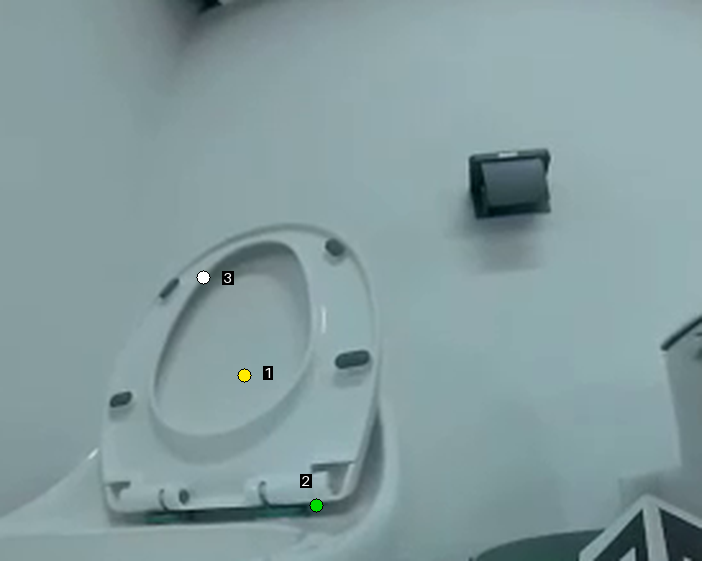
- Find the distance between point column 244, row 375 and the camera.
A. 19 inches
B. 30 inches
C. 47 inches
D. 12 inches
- A
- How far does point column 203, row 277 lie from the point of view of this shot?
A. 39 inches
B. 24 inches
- B
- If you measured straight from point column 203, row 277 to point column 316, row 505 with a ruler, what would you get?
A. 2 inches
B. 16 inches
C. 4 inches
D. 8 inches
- B
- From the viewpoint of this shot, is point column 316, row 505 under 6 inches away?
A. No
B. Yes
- A
